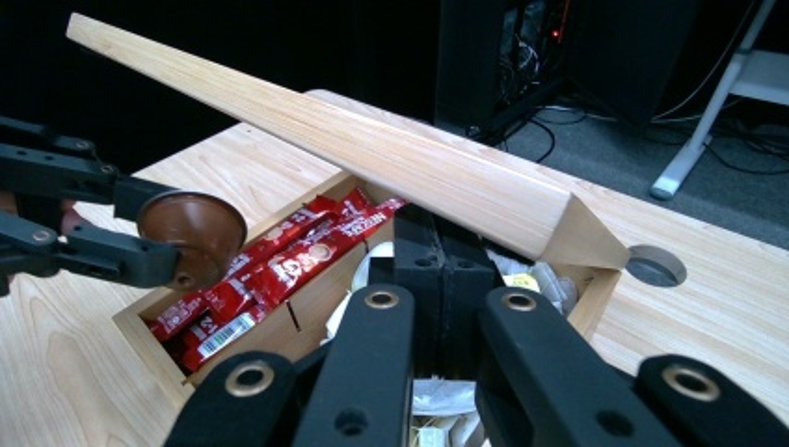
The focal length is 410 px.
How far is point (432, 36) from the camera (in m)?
1.41
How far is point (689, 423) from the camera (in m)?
0.05
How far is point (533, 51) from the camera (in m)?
1.67
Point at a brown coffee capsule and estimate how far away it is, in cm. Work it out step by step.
Position in the image: (187, 218)
Endpoints: (172, 192), (220, 278)
Size in pixels = √((220 - 172)² + (278 - 192)²) = 98 px
Actual size ≈ 4.8 cm
Distance from the camera = focal length · actual size / size in pixels = 410 · 4.8 / 98 = 20.1 cm
